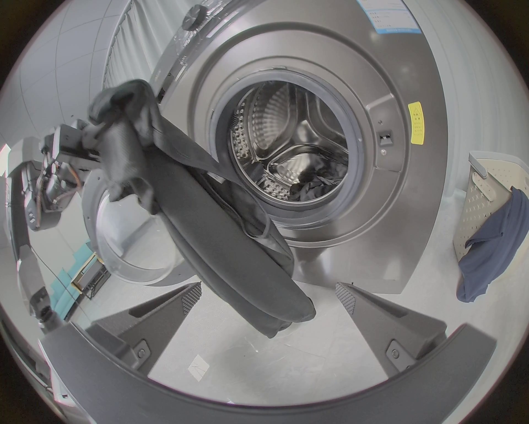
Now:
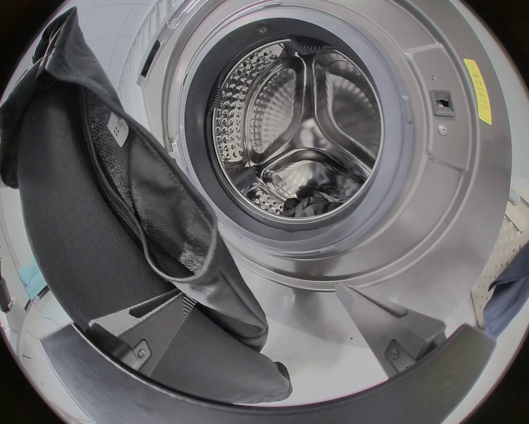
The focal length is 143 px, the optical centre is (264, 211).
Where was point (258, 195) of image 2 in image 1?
[268, 185]
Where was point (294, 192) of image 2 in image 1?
[296, 177]
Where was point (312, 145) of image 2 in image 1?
[306, 139]
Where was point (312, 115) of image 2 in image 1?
[306, 117]
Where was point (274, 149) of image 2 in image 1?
[276, 146]
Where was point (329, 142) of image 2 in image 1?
[320, 137]
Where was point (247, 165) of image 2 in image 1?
[254, 160]
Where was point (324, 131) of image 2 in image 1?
[316, 129]
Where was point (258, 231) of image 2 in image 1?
[278, 214]
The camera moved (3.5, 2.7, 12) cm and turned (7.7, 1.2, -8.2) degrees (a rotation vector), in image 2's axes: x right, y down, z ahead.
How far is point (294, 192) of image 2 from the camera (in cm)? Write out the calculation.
Match in image 1: (296, 177)
Lens distortion: small
Without the rotation = (296, 177) rotated by (-7.7, -1.2, 8.2) degrees = (295, 201)
Shift in y = 201 - 192 = 9 px, too small to triangulate
Estimated depth ≈ 52.1 cm
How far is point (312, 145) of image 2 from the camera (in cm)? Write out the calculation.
Match in image 1: (306, 139)
Lens distortion: too large to triangulate
Estimated depth ≈ 37.5 cm
